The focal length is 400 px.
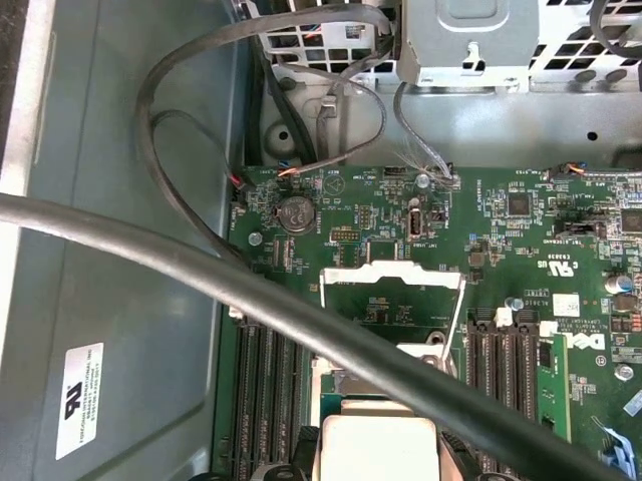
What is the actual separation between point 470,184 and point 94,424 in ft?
0.671

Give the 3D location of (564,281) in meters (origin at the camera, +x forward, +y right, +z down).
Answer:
(0.209, 0.129, 0.019)

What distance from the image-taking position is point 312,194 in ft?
0.756

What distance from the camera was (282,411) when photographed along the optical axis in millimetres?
212

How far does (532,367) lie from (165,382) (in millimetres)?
175

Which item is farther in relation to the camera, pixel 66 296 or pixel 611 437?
pixel 611 437

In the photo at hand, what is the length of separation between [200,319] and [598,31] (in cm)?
23.3

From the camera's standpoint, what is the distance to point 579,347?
0.667ft

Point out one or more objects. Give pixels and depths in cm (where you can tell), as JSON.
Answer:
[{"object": "cpu cover", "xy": [393, 271], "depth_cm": 16.2}, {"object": "thick grey cable", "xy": [201, 276]}]

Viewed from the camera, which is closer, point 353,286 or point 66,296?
point 66,296

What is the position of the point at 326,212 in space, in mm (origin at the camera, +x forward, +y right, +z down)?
(228, 3, -19)

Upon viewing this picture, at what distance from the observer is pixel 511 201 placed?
0.218 meters

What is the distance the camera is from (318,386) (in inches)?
8.34

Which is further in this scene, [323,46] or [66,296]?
[323,46]

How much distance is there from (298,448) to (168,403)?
7.0 cm

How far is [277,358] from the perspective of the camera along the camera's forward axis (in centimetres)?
21.6

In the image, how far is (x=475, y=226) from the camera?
218 millimetres

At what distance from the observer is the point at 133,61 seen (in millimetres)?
137
